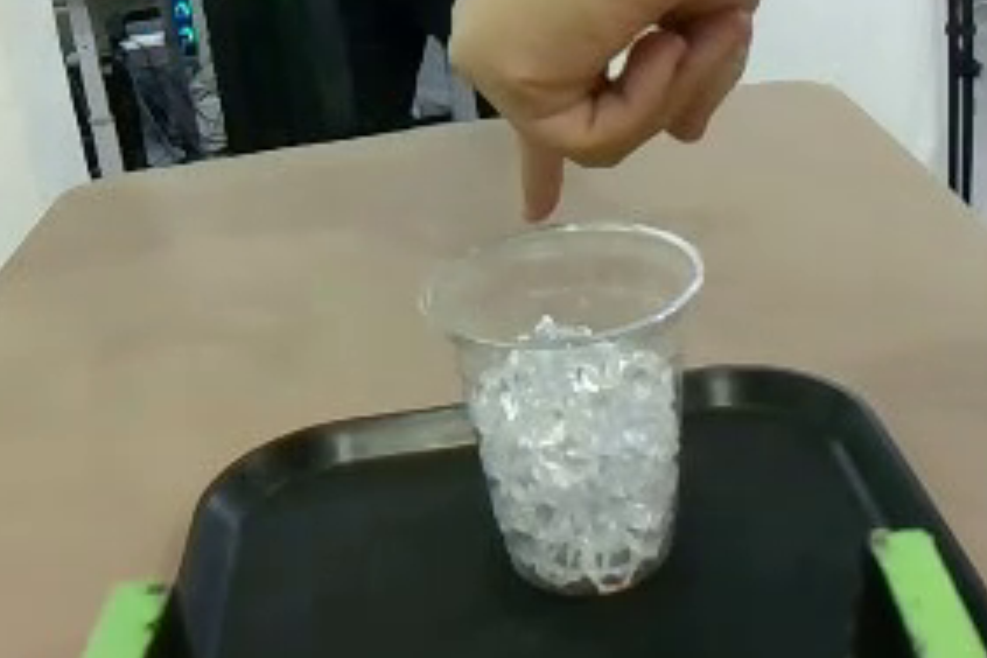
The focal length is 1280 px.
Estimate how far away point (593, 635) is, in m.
0.381
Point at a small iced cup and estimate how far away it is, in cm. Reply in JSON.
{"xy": [600, 411], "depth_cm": 37.4}
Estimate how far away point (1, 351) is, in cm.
67.7
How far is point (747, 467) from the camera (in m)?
0.449
